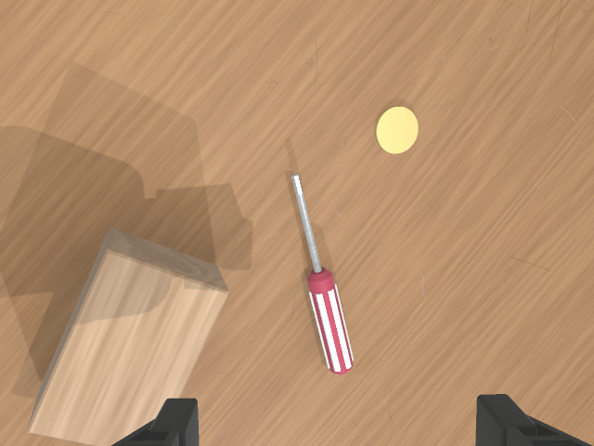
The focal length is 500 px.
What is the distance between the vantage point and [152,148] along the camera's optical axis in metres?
0.237

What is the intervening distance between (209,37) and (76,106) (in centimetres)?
6.7

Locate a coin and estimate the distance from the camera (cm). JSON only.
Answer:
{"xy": [396, 129], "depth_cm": 27.1}

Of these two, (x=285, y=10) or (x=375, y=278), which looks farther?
(x=375, y=278)

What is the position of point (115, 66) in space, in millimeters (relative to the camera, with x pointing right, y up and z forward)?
(-81, 70, 224)

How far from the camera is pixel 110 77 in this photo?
0.224 m

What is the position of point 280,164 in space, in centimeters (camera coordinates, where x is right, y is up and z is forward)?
(-0.8, 3.0, 25.8)

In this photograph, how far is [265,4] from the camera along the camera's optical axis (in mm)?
236

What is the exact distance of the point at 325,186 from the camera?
10.57 inches

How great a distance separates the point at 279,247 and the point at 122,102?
0.106m

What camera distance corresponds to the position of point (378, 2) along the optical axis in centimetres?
25.2

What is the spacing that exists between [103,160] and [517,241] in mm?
247

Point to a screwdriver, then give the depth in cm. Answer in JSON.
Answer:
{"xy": [325, 300], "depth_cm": 26.9}

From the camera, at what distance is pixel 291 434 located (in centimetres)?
30.2

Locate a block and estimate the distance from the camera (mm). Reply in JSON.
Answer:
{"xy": [128, 341], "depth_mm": 217}

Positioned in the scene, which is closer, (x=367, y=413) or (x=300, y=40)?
(x=300, y=40)

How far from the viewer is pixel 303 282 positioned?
279 mm

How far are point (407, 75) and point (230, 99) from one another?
0.315 feet

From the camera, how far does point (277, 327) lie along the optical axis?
11.06 inches

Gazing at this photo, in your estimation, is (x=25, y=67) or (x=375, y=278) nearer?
(x=25, y=67)
